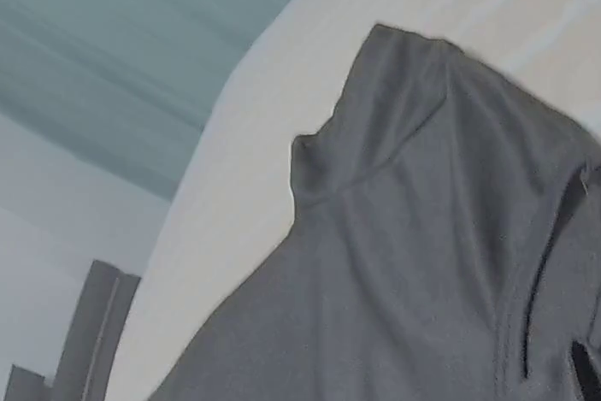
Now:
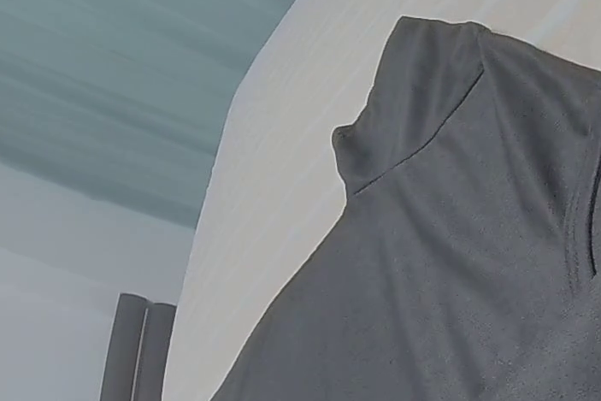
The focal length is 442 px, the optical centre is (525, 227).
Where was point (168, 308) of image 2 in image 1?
[134, 283]
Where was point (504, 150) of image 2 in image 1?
[451, 197]
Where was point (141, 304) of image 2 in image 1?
[112, 274]
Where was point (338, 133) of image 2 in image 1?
[298, 141]
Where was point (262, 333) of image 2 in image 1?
[198, 341]
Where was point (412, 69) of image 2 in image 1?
[378, 82]
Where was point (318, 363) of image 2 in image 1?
[240, 392]
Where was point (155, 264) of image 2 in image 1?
[130, 234]
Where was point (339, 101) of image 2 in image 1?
[311, 104]
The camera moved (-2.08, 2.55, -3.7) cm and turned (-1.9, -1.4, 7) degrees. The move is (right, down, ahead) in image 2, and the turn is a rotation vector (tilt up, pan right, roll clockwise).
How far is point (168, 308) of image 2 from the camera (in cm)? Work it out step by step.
Same point in image 1: (134, 283)
Lens distortion: too large to triangulate
Depth by eye ≈ 190.2 cm
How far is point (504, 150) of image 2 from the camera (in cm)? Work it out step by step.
Same point in image 1: (451, 197)
Lens distortion: small
Without the rotation = (451, 197) rotated by (1.9, 1.4, -7) degrees = (458, 191)
Shift in x = 458 - 504 = -46 px
Pixels from centre = 458 - 525 = -67 px
Depth = (focal length * move right - pixels from centre * move ahead) / shift = (442 * (-2.08) - (-67) * (-3.7)) / (-46) = (-919.36 - 247.9) / (-46) = -1167.26 / (-46) = 25.4 cm
